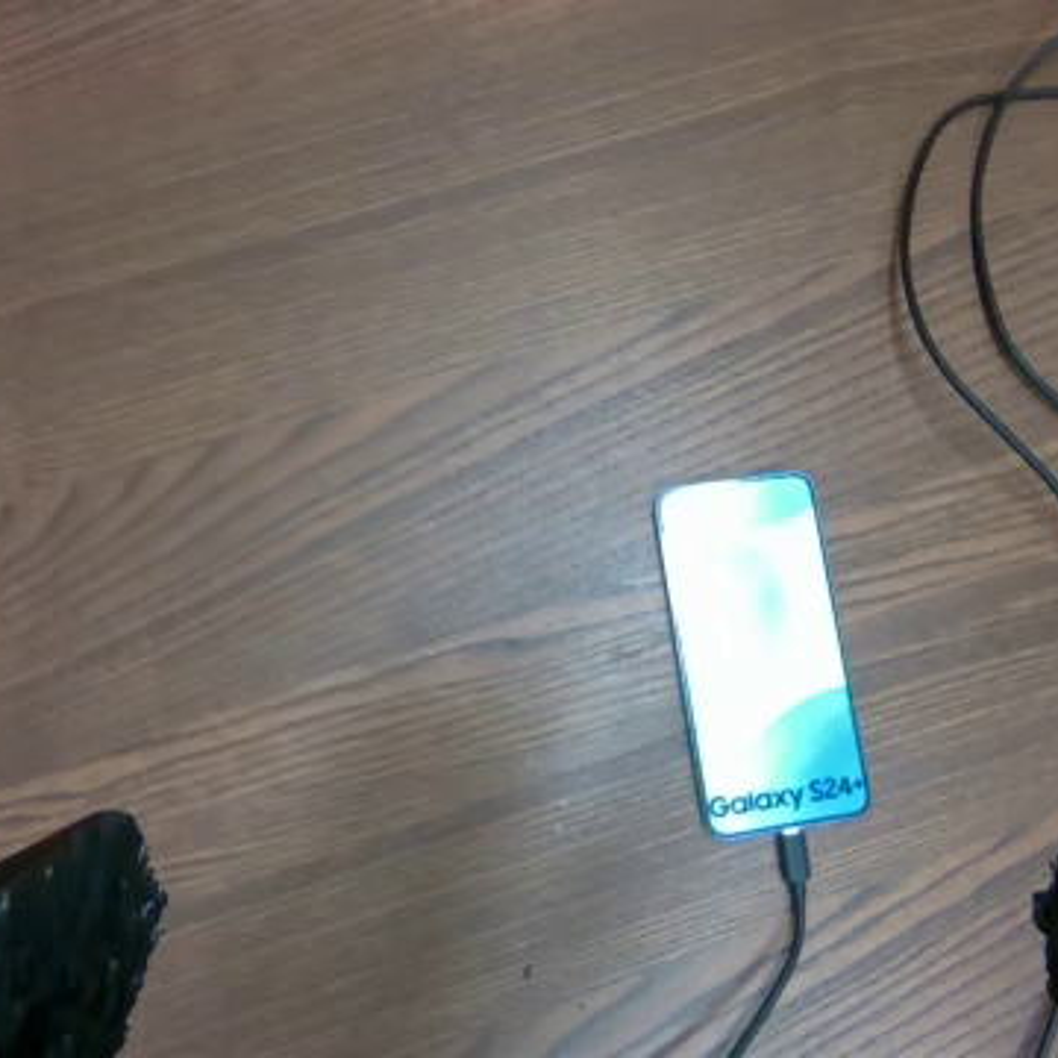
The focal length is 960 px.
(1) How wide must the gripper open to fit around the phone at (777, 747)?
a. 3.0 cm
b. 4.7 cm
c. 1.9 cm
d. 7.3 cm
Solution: d.
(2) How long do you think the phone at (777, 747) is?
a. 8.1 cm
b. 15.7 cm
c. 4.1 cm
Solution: b.
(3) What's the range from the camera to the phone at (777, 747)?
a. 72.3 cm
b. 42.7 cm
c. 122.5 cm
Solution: b.
